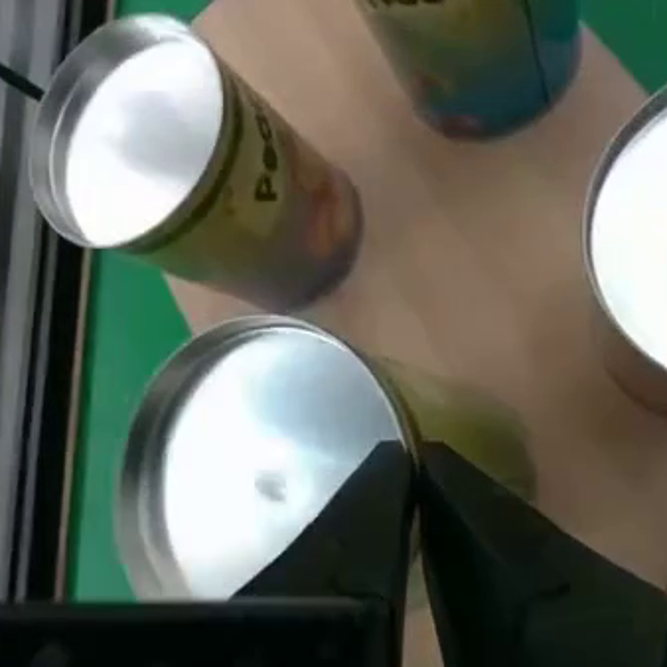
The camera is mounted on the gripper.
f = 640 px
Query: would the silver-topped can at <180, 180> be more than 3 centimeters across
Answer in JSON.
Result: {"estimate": true}
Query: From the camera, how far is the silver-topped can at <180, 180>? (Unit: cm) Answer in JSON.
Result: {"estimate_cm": 16.6}
